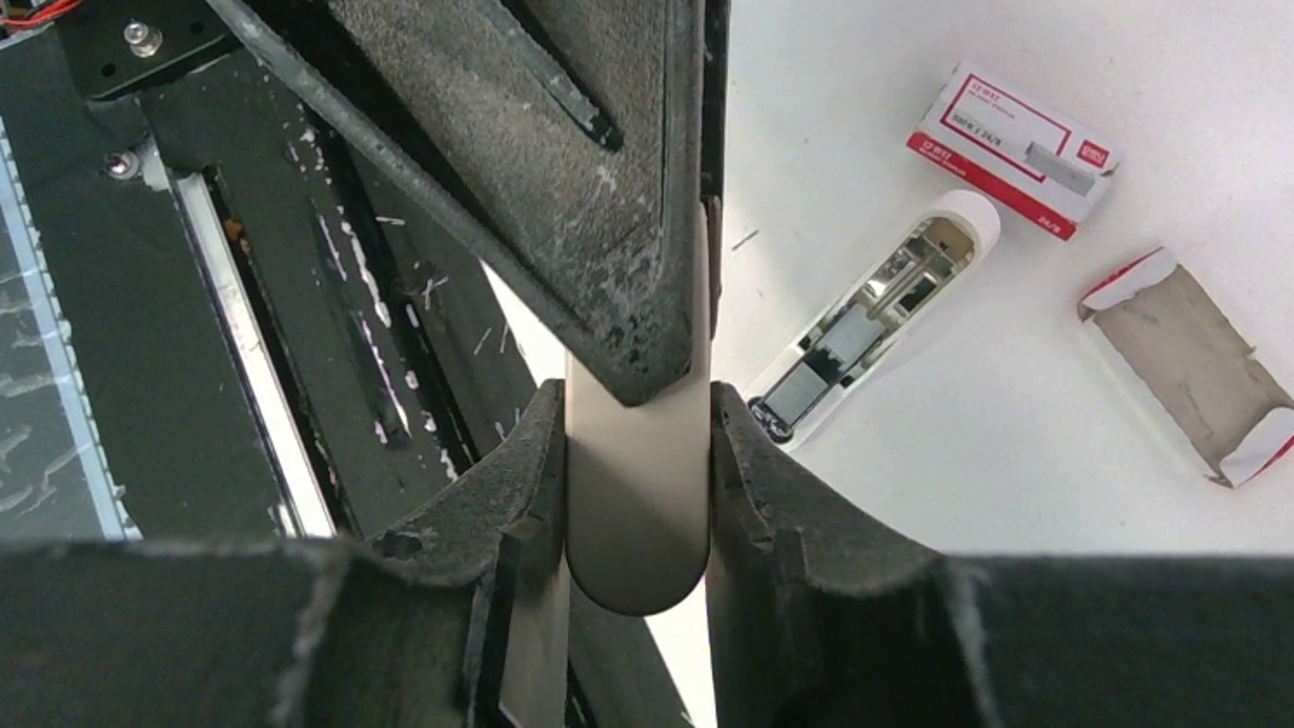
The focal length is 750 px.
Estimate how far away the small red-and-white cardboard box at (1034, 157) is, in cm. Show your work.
Actual span: about 6.7 cm
Edges: (937, 99), (1100, 198)
Span in the image = sqrt((1100 - 937)^2 + (198 - 99)^2) = 191 px
Depth = focal length * actual span / span in the image = 750 * 6.7 / 191 = 26.3 cm
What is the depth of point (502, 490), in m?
0.091
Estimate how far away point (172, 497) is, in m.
0.275
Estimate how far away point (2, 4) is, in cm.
32.2
